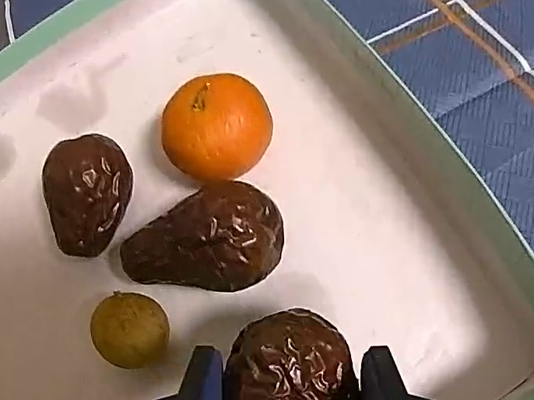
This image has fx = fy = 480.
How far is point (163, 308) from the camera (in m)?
0.16
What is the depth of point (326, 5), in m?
0.16
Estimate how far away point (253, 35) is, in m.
0.20
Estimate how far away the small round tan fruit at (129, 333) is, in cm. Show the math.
True size ≈ 2.4 cm
Opposite edges: (129, 292), (129, 369)
Size in pixels = 369 − 292 = 77 px
Depth = focal length × true size / size in pixels = 480 × 2.4 / 77 = 15.0 cm
